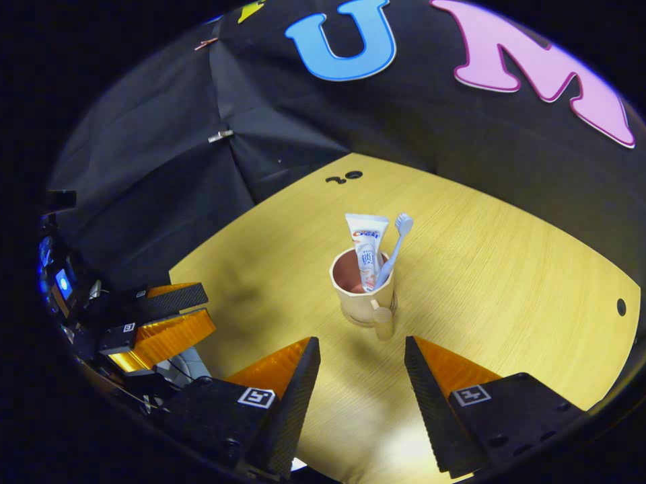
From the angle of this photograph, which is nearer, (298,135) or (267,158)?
(298,135)

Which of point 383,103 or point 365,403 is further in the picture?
point 383,103

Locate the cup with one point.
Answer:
(361, 292)

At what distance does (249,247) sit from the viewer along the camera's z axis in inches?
19.52

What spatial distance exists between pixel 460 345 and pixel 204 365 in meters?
0.441

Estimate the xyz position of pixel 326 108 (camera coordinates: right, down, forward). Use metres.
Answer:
(-0.009, -0.439, 0.521)

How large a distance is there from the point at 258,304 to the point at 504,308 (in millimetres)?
425

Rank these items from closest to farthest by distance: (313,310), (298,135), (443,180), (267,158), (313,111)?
(313,310) < (443,180) < (313,111) < (298,135) < (267,158)

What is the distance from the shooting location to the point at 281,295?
1.234ft

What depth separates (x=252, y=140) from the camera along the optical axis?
735mm

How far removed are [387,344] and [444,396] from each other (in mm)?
227

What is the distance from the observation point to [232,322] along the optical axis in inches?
14.15

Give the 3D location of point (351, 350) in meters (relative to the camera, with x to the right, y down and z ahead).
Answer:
(0.036, 0.177, 0.275)

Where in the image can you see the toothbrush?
[395, 249]

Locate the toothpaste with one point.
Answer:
(366, 245)

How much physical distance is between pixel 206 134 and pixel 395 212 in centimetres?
81.6

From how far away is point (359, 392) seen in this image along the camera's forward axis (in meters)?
0.224

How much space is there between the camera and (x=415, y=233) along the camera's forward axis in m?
0.399

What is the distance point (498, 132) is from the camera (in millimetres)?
250

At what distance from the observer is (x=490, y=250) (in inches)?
12.49

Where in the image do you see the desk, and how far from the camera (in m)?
(499, 269), 0.286 m
